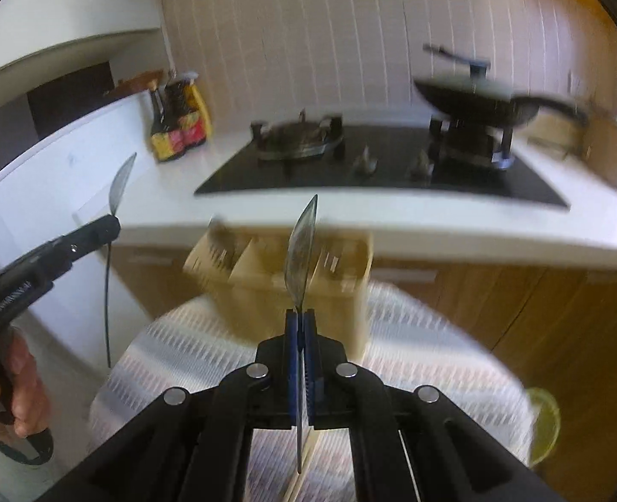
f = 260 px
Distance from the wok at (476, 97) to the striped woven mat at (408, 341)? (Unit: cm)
41.7 centimetres

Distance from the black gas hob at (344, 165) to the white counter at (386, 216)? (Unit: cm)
17.4 centimetres

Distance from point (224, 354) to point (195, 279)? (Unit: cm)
12.6 centimetres

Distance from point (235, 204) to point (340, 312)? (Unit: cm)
25.7 centimetres

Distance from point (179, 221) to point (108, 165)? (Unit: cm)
41.2 centimetres

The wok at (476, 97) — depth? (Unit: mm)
329 millimetres

